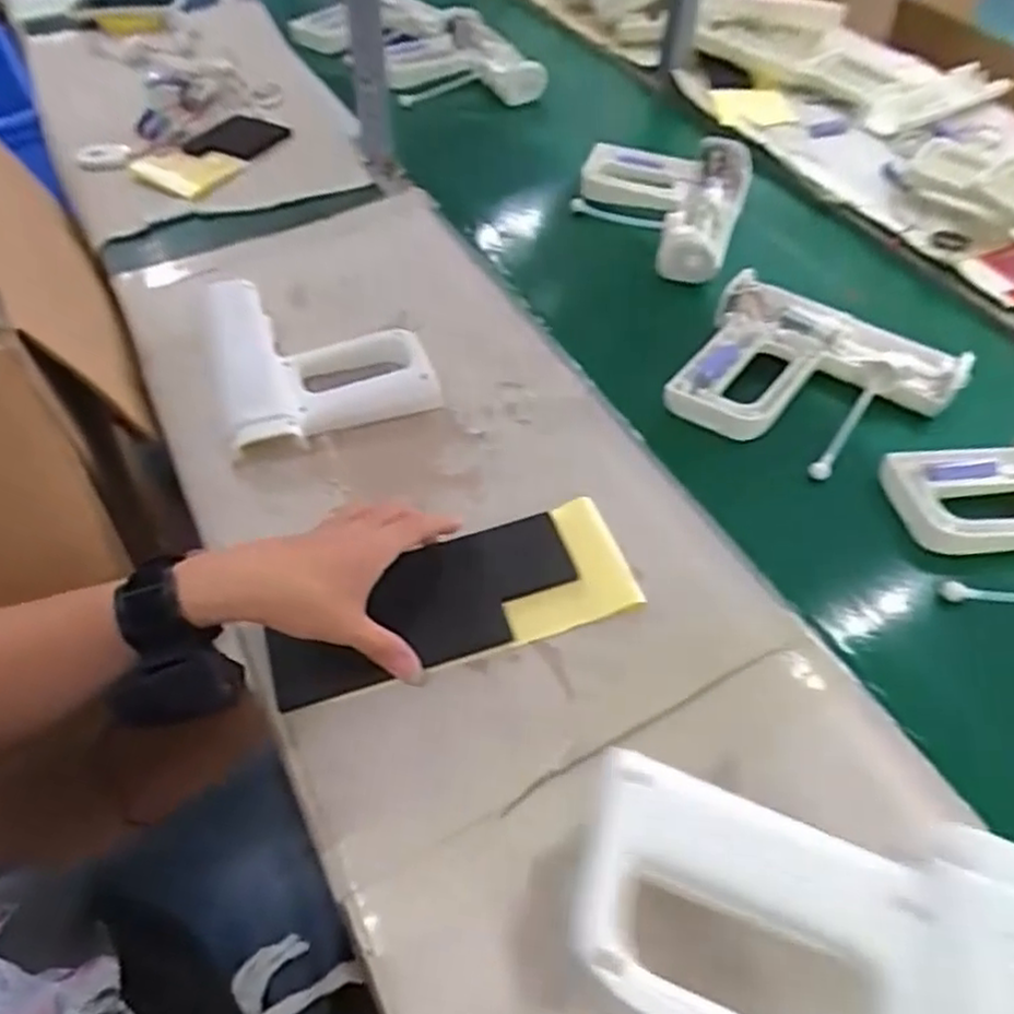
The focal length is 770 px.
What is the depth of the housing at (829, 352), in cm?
66.7
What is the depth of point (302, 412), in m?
0.669
